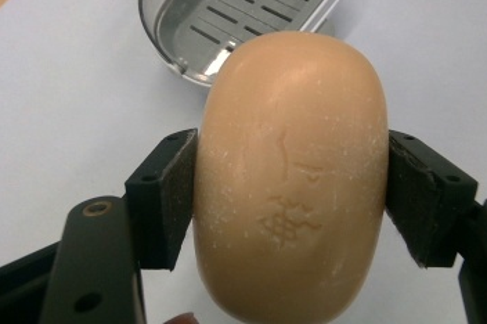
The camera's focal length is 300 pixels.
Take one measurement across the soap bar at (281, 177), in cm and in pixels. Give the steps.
Physical span: about 5.6 cm
Opposite edges: (195, 173), (384, 183)
Span in pixels = sqrt((384 - 195)^2 + (183 - 173)^2) = 189 px
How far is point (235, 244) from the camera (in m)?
0.080
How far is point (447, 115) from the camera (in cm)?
20.6
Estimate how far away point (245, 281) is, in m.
0.081
